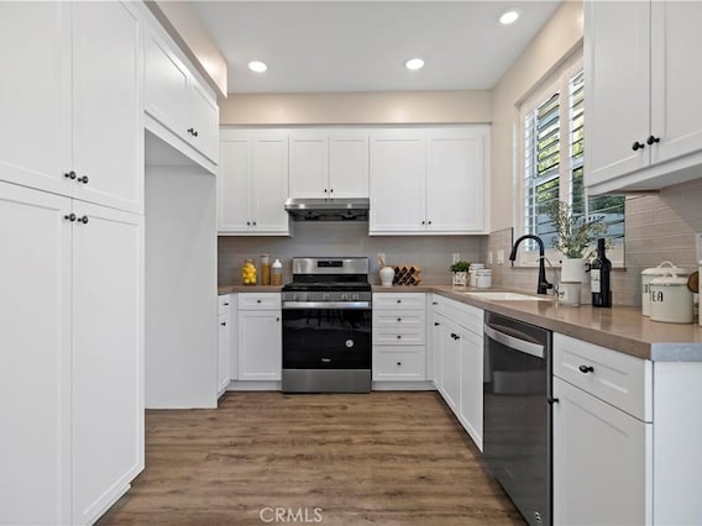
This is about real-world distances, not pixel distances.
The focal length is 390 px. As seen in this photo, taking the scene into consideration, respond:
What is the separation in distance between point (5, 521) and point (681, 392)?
1.88 meters

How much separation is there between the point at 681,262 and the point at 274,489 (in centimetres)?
209

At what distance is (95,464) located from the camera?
1.55 metres

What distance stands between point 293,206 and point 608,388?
285cm

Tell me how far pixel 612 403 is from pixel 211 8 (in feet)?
9.44

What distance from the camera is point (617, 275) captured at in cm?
197

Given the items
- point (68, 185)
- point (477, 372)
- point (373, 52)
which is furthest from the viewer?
point (373, 52)

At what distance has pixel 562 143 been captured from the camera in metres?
2.56

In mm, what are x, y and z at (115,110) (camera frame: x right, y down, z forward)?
(-1009, -653, 1640)

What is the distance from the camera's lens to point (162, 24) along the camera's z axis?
82.1 inches

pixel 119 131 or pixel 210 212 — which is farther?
pixel 210 212

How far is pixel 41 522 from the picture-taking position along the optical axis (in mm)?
1255

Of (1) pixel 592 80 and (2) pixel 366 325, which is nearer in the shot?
(1) pixel 592 80

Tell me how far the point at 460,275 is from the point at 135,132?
9.34 ft

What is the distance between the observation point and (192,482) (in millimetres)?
1984

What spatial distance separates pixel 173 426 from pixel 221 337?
729 mm

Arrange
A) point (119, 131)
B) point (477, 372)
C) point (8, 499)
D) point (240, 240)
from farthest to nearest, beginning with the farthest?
1. point (240, 240)
2. point (477, 372)
3. point (119, 131)
4. point (8, 499)

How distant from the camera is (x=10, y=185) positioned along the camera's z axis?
3.71ft

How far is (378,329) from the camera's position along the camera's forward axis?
340cm

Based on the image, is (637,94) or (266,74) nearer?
(637,94)

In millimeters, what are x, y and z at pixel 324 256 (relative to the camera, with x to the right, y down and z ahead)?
(-275, -69, 3948)

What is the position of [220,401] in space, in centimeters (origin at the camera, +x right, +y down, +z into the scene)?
(-106, 113, 313)

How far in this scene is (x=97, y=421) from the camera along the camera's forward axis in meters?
1.54
